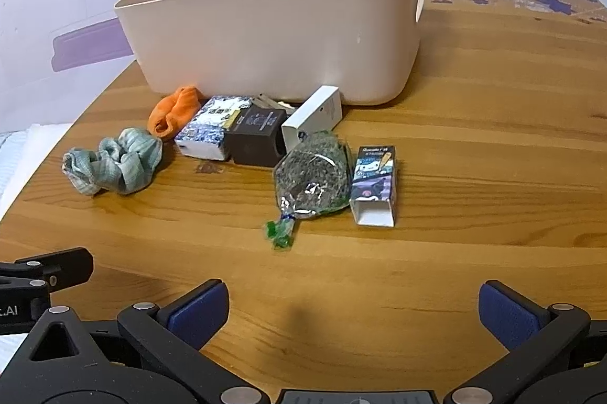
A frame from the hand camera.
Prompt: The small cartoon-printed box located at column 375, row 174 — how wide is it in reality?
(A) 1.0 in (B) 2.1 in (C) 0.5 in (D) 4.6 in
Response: (A) 1.0 in

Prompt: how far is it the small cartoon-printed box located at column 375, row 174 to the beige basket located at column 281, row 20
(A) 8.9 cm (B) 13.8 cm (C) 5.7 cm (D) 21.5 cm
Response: (B) 13.8 cm

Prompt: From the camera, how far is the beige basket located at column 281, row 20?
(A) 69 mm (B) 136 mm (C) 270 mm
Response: (C) 270 mm

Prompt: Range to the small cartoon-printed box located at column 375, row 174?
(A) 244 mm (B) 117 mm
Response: (A) 244 mm

